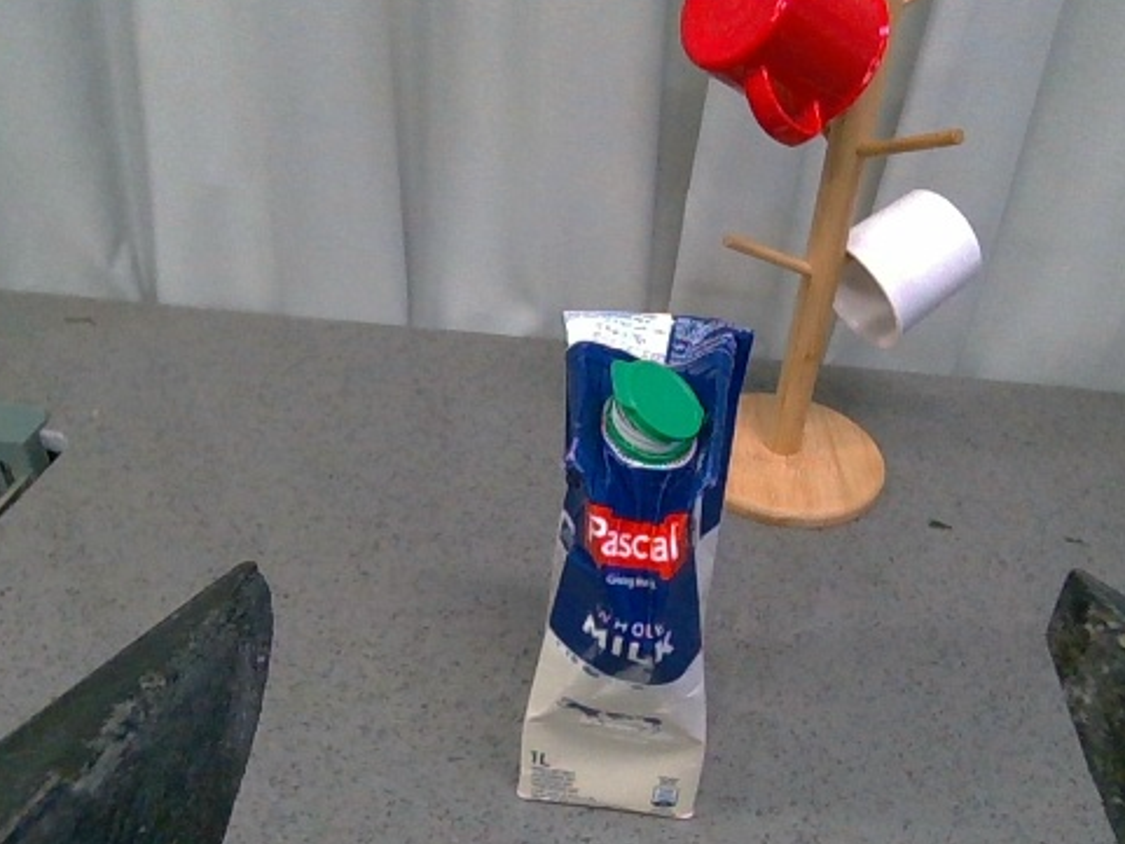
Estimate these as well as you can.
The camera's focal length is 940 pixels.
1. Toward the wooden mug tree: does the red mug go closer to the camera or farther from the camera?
farther
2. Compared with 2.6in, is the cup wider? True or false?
true
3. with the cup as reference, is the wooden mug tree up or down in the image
down
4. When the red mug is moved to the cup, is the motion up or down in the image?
down
